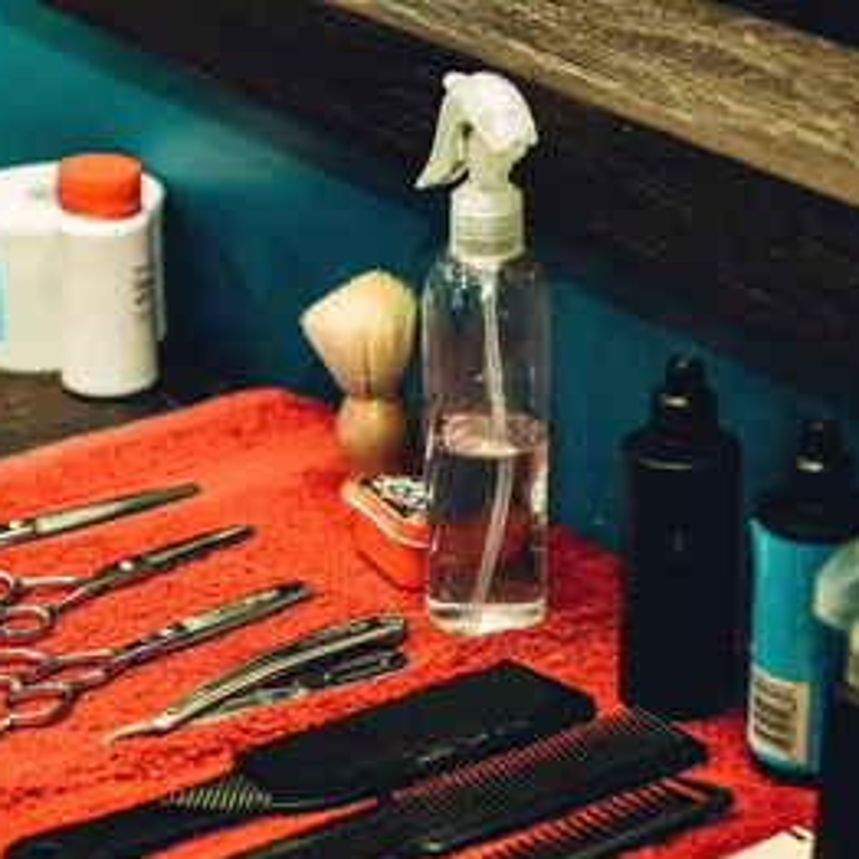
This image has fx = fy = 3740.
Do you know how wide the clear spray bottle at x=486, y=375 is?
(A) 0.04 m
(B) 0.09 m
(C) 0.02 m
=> A
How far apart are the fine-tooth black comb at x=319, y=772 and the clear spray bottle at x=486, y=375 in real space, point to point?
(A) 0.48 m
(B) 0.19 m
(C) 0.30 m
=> B
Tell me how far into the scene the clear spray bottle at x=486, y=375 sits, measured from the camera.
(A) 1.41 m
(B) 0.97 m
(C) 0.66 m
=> A
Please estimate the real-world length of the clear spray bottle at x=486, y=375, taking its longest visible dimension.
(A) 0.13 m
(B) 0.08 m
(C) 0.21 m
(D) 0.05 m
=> C
